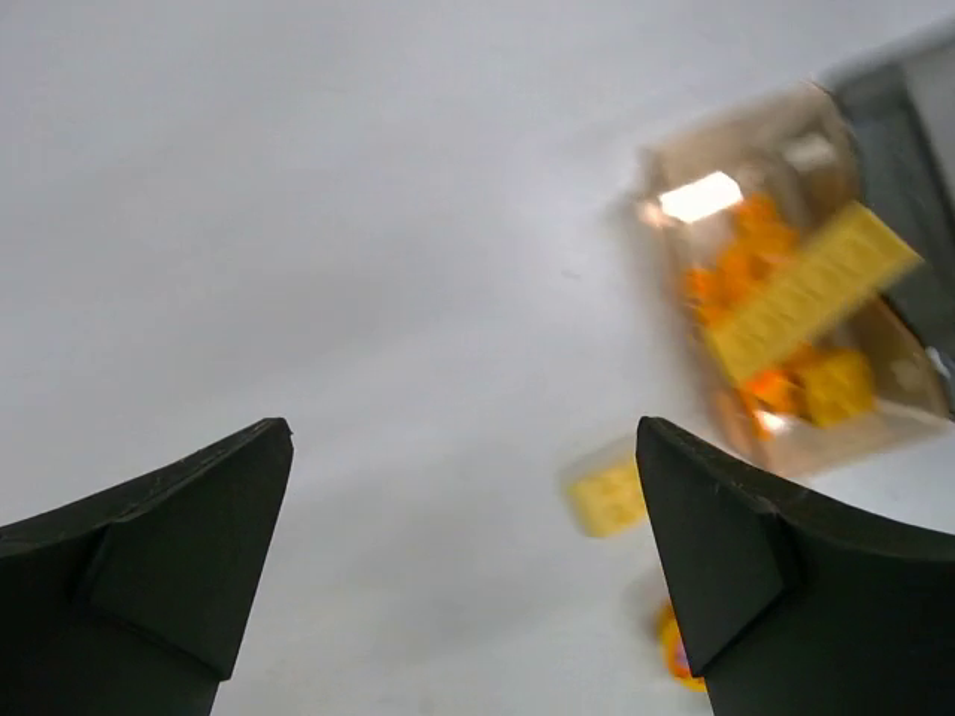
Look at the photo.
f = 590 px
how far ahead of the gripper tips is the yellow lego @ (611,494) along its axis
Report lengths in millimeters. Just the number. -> 63
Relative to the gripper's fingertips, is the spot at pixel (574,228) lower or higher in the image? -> higher
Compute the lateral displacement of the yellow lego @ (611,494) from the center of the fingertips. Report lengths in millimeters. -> right: 76
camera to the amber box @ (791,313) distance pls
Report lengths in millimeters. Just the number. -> 287
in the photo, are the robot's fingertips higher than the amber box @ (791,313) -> no
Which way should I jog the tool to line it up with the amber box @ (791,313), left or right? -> right
